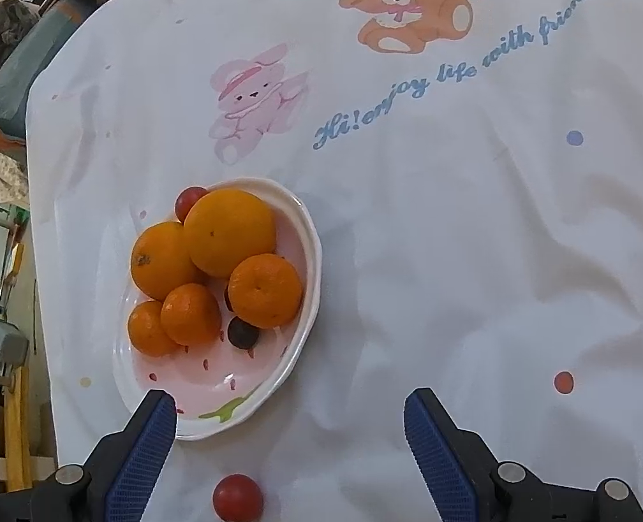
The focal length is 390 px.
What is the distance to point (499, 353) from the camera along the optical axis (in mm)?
176

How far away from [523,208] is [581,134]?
62 millimetres

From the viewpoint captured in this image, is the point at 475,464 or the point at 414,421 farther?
the point at 414,421

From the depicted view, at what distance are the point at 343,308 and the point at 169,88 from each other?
14.40 inches

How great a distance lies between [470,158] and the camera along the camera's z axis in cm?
21.8

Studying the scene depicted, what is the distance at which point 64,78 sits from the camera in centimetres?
48.3

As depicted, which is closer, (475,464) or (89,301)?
(475,464)

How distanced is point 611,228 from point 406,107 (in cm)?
15.4

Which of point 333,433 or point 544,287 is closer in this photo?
point 544,287

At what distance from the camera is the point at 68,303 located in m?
0.34

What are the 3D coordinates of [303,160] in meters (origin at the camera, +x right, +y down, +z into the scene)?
(-0.013, -0.074, 0.284)

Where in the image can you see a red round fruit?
[238, 498]

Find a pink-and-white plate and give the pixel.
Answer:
(305, 278)

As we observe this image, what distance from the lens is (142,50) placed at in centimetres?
49.9

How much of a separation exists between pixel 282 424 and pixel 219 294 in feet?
0.35

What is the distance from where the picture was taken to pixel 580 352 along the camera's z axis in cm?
15.1

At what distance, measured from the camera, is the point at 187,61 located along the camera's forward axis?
424 mm

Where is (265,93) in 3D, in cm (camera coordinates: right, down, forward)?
(-5.0, -15.7, 34.1)

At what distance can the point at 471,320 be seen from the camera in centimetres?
18.9
